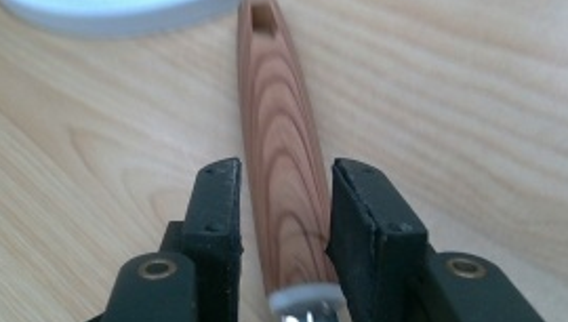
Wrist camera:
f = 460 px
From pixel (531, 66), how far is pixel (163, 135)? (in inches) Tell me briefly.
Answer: Going straight from pixel (531, 66) to pixel (163, 135) covers 5.1 inches.
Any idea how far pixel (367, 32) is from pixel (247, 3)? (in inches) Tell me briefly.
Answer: The distance from pixel (367, 32) to pixel (247, 3) is 1.9 inches.
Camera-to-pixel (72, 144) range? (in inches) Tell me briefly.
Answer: Pixel (72, 144) has a depth from the camera of 6.6 inches.
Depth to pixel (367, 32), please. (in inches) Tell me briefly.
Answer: From the lens, pixel (367, 32) is about 7.0 inches away.
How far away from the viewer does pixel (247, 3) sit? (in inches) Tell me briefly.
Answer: Pixel (247, 3) has a depth from the camera of 7.2 inches.
